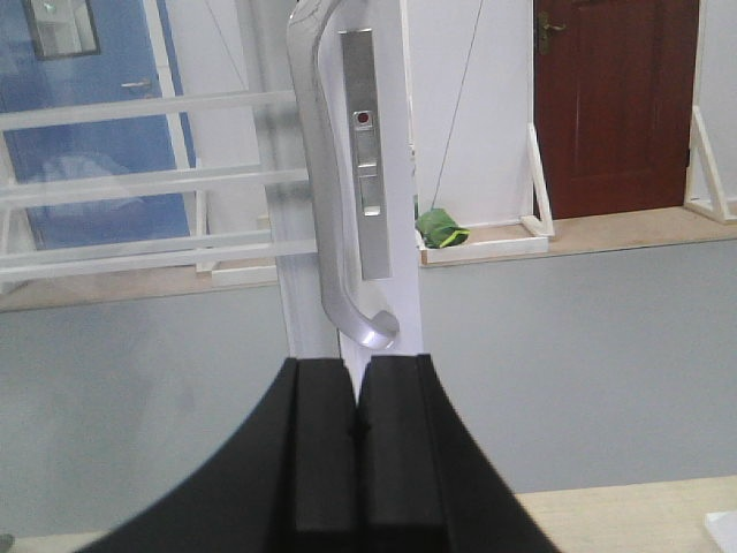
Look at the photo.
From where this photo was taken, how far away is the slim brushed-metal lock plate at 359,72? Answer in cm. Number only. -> 49
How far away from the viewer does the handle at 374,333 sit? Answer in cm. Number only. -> 53
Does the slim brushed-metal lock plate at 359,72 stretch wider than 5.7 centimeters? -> Nope.
